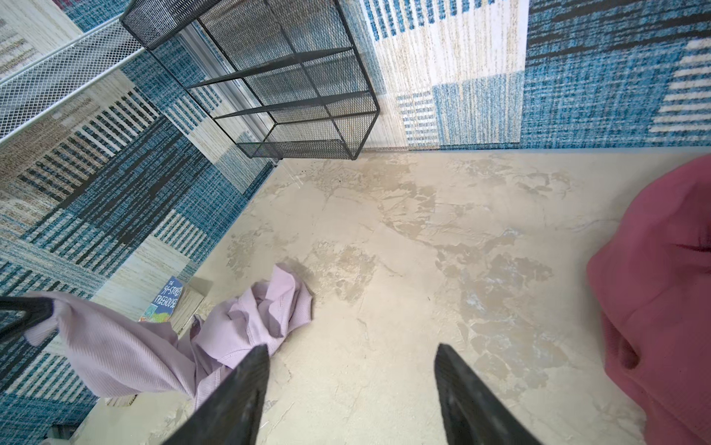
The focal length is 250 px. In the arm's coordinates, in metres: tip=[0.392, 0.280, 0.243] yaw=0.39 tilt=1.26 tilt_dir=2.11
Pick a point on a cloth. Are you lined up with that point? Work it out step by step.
Cloth: pixel (648, 272)
Spot straight below the gripper: (443, 429)
Offset right in the picture ≈ 0.196 m
Offset up in the picture ≈ 0.082 m
Picture right, in the arm's axes = (cos(yaw), sin(yaw)) = (cos(0.39), sin(0.39)) = (0.925, 0.380)
Picture up, in the arm's axes = (-sin(yaw), cos(yaw)) = (-0.380, 0.925)
Move = offset right × picture right + offset up × picture up = 0.196 × (0.925, 0.380) + 0.082 × (-0.380, 0.925) = (0.150, 0.150) m
New position = tip + move = (0.392, 0.280) + (0.150, 0.150) = (0.542, 0.430) m
Length of the move = √(0.150² + 0.150²) = 0.212 m
Lined up (within 0.02 m)? 0.212 ≥ 0.02, so no
